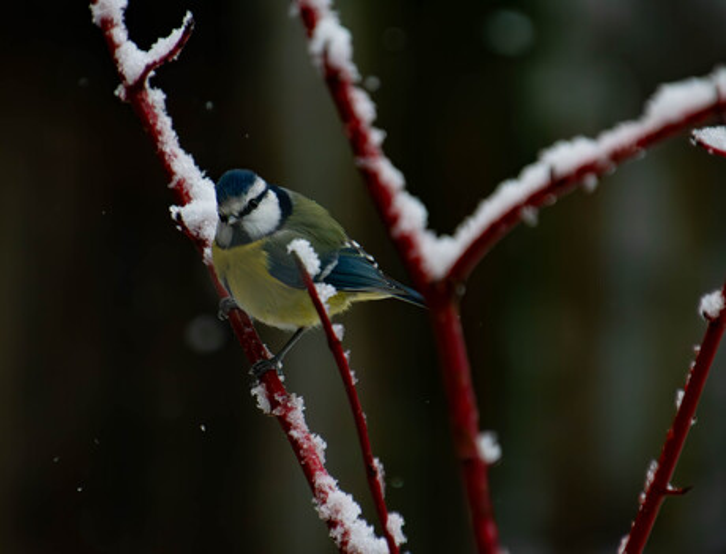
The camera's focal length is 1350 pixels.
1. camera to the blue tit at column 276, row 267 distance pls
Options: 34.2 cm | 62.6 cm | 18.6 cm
62.6 cm
